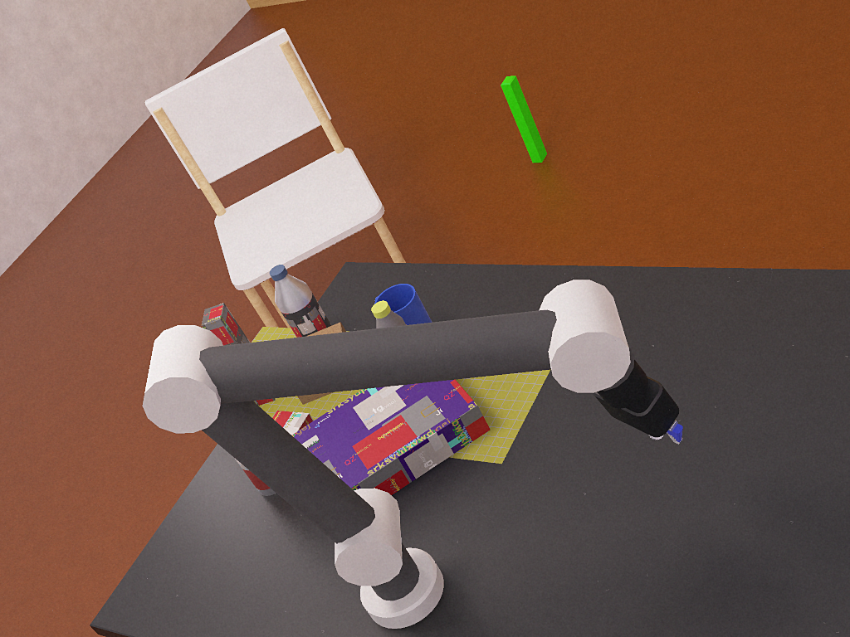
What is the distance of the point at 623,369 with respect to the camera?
136.8 cm

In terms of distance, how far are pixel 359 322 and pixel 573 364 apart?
965 mm

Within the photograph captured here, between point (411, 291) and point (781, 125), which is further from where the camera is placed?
point (781, 125)

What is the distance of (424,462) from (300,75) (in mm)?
1660

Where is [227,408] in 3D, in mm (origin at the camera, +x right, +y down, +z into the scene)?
(-239, 109, 1467)

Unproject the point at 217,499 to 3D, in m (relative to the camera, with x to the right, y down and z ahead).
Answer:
(-0.352, 0.309, 2.057)

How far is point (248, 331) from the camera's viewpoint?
3.78 meters

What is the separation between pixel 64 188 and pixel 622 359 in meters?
4.06

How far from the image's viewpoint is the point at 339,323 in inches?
86.40

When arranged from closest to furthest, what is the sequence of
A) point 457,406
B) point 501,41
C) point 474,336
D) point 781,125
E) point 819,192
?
point 474,336, point 457,406, point 819,192, point 781,125, point 501,41

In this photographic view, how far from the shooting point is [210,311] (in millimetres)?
2108

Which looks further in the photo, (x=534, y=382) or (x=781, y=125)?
(x=781, y=125)

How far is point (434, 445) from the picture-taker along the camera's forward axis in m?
1.89

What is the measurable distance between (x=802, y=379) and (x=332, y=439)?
0.74m

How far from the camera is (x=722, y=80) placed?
3784 millimetres

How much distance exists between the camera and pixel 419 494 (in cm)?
187.7

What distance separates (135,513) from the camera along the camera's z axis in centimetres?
333.0

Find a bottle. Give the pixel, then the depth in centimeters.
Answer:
(297, 303), 216.9 centimeters
